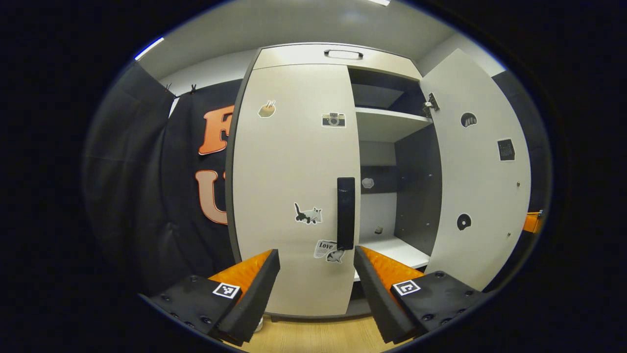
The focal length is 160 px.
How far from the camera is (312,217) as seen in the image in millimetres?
286

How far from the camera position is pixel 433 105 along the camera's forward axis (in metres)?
0.27

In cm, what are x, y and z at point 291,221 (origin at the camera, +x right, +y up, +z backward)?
(-4.4, -9.4, -28.6)

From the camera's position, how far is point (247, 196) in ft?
0.95

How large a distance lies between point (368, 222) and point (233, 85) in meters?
1.10

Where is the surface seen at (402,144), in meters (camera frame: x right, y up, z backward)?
(0.318, 0.137, -0.486)

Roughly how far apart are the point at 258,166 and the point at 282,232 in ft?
0.50

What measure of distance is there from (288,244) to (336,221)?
0.11m

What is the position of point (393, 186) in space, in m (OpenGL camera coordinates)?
(0.310, -0.033, -0.555)

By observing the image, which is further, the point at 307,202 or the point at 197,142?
the point at 197,142

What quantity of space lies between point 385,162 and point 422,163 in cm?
17.8

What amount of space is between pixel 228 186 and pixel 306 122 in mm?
215

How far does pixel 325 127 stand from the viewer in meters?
0.29

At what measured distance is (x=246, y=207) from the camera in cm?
28.8

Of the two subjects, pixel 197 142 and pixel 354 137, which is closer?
pixel 354 137

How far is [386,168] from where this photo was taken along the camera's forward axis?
0.55 m

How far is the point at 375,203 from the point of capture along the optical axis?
565 mm

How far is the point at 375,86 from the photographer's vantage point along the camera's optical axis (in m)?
0.38

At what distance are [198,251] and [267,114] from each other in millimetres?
911

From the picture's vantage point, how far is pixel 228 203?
28.7cm
